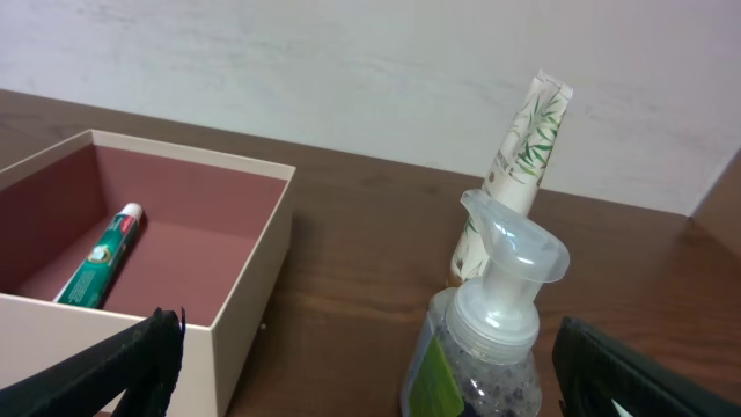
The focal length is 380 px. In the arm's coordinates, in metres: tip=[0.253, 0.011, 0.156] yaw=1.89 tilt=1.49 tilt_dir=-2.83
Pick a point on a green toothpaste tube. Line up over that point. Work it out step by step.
Green toothpaste tube: pixel (83, 291)
Where the gripper would land: below the picture
Gap right in the picture ≈ -0.197 m
Gap up in the picture ≈ 0.143 m
Picture right, in the arm's axes = (cos(yaw), sin(yaw)) = (cos(1.89), sin(1.89)) = (-0.314, 0.949)
Picture up, in the arm's axes = (-sin(yaw), cos(yaw)) = (-0.949, -0.314)
Move = gap right × picture right + gap up × picture up = -0.197 × (-0.314, 0.949) + 0.143 × (-0.949, -0.314) = (-0.074, -0.232) m
Goal = tip + move = (0.253, 0.011) + (-0.074, -0.232) = (0.179, -0.221) m
Distance to move = √((-0.074)² + (-0.232)²) = 0.244 m
Lined up already (within 0.02 m)? 0.244 ≥ 0.02, so no
